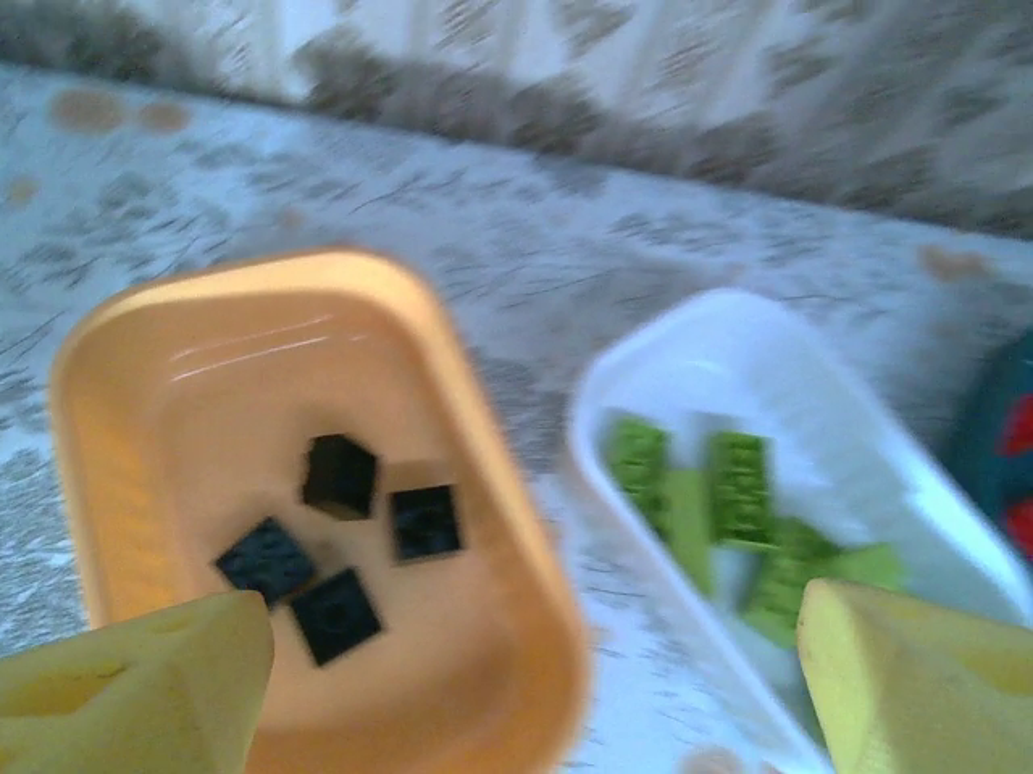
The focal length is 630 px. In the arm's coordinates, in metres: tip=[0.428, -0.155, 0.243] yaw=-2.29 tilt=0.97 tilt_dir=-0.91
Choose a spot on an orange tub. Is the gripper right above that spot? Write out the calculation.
Orange tub: at (196, 387)
Spot straight below the gripper: (402, 689)
Gap right in the image ≈ -0.113 m
Gap up in the image ≈ 0.135 m
Image right, in the arm's axes = (cos(yaw), sin(yaw)) = (cos(-2.29), sin(-2.29)) = (-0.659, -0.752)
Image up, in the arm's axes = (-sin(yaw), cos(yaw)) = (0.752, -0.659)
Move = gap right * image right + gap up * image up = -0.113 * (-0.659, -0.752) + 0.135 * (0.752, -0.659) = (0.176, -0.004) m
Target = tip + move = (0.428, -0.155) + (0.176, -0.004) = (0.604, -0.159) m
Distance to move = sqrt(0.176^2 + (-0.004)^2) = 0.176 m
Lined up (within 0.02 m)? 0.176 >= 0.02, so no
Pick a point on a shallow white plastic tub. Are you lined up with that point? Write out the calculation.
Shallow white plastic tub: at (730, 362)
Spot straight below the gripper: (402, 689)
Gap right in the image ≈ 0.183 m
Gap up in the image ≈ 0.183 m
Image right, in the arm's axes = (cos(yaw), sin(yaw)) = (cos(-2.29), sin(-2.29)) = (-0.659, -0.752)
Image up, in the arm's axes = (-sin(yaw), cos(yaw)) = (0.752, -0.659)
Move = gap right * image right + gap up * image up = 0.183 * (-0.659, -0.752) + 0.183 * (0.752, -0.659) = (0.017, -0.258) m
Target = tip + move = (0.428, -0.155) + (0.017, -0.258) = (0.445, -0.413) m
Distance to move = sqrt(0.017^2 + (-0.258)^2) = 0.259 m
Lined up (within 0.02 m)? 0.259 >= 0.02, so no
